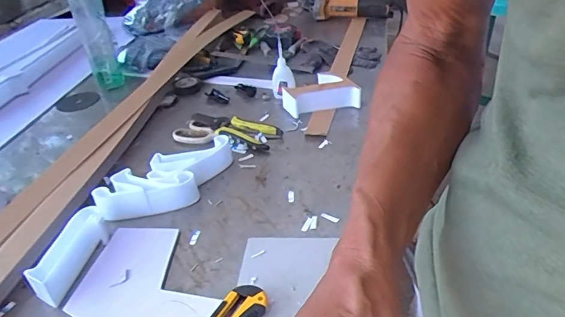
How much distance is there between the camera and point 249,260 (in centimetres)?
53.1

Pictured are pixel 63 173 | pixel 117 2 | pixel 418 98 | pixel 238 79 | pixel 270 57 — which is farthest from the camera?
pixel 117 2

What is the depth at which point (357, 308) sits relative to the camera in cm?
21.7

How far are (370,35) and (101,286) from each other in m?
0.927

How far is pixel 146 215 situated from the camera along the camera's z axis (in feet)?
2.045

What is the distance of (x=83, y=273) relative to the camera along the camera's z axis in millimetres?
543

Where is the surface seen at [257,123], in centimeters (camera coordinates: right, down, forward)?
(-4.4, -6.2, 80.0)

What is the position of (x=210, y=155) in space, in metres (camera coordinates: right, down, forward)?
(-0.110, -0.004, 0.679)

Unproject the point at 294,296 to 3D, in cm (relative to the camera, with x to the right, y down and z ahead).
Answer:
(1.3, 14.8, 48.1)

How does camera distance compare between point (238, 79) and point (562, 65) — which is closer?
point (562, 65)

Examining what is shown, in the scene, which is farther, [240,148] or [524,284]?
[240,148]

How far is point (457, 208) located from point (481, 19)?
156 millimetres

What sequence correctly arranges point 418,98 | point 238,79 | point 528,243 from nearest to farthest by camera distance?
point 528,243 < point 418,98 < point 238,79

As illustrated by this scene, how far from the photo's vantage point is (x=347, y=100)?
2.719ft

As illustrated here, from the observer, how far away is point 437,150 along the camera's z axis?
325 mm

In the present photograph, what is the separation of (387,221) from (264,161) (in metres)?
0.460

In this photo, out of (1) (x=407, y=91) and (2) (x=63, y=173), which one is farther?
(2) (x=63, y=173)

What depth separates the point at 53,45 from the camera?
3.898 ft

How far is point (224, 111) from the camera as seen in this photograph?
871 mm

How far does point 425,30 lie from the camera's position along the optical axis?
34.6cm

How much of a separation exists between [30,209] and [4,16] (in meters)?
1.959

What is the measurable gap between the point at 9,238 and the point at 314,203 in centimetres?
39.4

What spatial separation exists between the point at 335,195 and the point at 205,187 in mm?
196
